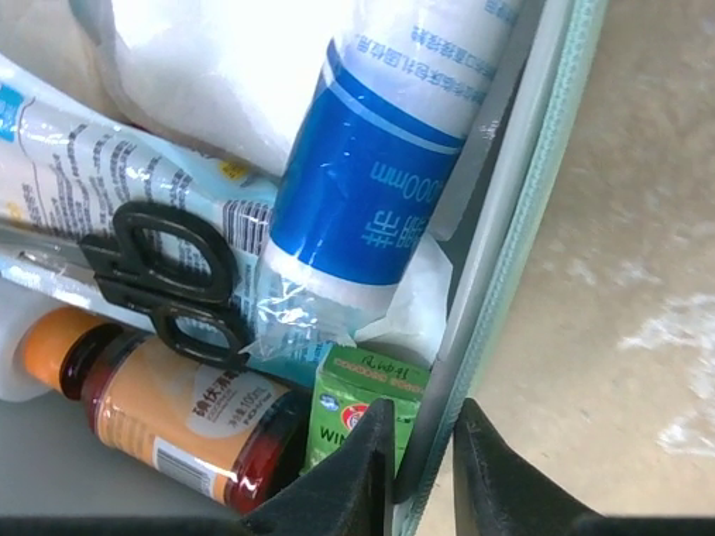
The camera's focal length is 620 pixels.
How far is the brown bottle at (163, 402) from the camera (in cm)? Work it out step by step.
True size ≈ 3.4 cm
Opposite edges: (136, 457), (185, 359)
Size in the image = √((185 − 136)² + (457 − 359)²) = 110 px
Distance = focal length × true size ÷ size in the image = 620 × 3.4 ÷ 110 = 19.2 cm
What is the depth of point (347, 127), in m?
0.128
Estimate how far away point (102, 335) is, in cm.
19.6
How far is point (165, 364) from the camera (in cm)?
19.3
